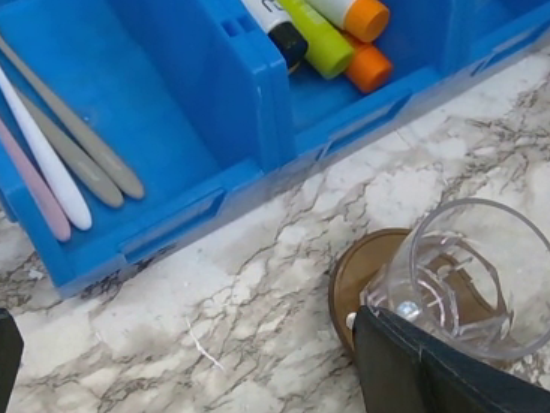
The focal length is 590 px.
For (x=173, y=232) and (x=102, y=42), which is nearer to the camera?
(x=173, y=232)

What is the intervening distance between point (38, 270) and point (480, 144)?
34.4 cm

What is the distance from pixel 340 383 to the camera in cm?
38.0

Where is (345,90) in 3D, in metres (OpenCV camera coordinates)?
(0.052, -0.087, 0.461)

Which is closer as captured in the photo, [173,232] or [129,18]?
[173,232]

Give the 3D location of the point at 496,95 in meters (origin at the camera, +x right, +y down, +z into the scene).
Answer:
(0.179, -0.090, 0.503)

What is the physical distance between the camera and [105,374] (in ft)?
1.137

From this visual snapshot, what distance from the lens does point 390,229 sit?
40.1 cm

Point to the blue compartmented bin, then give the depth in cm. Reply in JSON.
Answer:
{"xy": [179, 204], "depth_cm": 33.7}

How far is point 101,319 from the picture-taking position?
0.358 m

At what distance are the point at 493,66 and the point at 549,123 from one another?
6.4 cm

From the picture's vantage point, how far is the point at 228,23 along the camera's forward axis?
0.328 m

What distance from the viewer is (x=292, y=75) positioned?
0.457 m

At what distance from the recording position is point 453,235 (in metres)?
0.345

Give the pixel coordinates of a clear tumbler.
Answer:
(487, 277)

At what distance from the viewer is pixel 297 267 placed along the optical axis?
404mm

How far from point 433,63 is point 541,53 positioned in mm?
165

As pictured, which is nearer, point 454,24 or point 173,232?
point 173,232

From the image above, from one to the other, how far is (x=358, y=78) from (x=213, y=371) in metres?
0.238
